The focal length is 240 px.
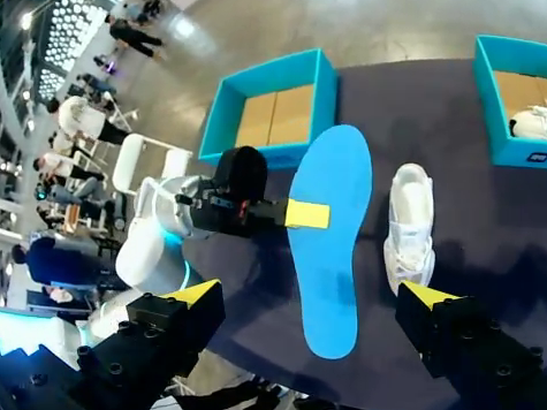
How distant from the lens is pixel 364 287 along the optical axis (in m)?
0.510

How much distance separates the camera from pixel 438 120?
1.546 feet

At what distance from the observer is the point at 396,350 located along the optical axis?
17.06 inches

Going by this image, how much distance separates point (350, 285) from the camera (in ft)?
0.696

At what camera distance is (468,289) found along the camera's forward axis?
14.73 inches

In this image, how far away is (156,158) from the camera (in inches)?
109.28

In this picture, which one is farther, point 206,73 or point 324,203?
point 206,73

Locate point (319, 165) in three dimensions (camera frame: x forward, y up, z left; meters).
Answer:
(0.252, 0.042, -0.049)

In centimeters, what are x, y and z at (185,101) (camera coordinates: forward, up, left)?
(274.2, 127.3, 114.8)

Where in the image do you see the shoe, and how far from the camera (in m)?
[409,226], 0.338 m

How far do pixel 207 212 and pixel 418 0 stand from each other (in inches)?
96.63

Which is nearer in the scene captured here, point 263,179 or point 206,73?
point 263,179

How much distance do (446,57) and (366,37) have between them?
66.8 cm

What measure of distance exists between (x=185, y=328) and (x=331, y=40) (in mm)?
2211

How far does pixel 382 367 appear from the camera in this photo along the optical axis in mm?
439

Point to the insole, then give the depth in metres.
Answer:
[333,235], 0.223 metres

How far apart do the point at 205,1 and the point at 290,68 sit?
5352mm

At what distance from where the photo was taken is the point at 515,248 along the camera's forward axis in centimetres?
32.2
